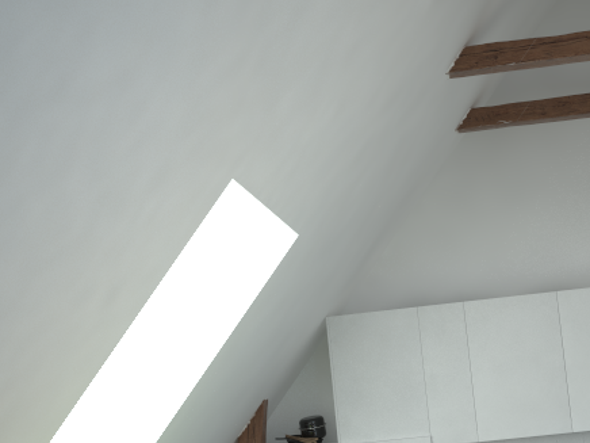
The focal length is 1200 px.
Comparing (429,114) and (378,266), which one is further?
(378,266)

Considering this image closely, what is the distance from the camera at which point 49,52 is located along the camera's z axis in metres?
2.79

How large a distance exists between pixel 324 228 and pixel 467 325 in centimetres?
180

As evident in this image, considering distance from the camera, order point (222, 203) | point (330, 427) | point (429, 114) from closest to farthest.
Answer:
1. point (222, 203)
2. point (429, 114)
3. point (330, 427)

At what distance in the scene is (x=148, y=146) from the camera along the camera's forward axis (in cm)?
360

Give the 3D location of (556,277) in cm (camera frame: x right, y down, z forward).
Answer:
(178, 37, 803)

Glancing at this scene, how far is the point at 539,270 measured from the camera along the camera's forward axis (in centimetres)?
806

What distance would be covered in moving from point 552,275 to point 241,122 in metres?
4.37

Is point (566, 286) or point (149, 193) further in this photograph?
point (566, 286)

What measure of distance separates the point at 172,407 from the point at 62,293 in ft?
7.35

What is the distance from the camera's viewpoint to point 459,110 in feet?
24.9

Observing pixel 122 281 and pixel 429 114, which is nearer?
pixel 122 281

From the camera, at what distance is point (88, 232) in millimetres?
3587

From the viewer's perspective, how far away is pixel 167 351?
5872mm

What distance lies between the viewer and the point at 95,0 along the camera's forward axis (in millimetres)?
2835

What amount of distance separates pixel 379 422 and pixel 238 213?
291 cm

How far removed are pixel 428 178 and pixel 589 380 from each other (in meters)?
1.73

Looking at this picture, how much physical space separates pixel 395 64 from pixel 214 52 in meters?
2.05

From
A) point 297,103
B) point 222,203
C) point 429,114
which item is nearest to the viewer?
point 297,103

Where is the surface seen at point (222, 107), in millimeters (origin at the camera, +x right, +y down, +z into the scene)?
(-230, -363, 3940)

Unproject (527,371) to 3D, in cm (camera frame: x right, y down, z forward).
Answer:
(148, 95, 752)

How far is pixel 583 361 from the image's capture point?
7.47 m

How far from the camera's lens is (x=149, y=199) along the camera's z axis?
12.7 feet
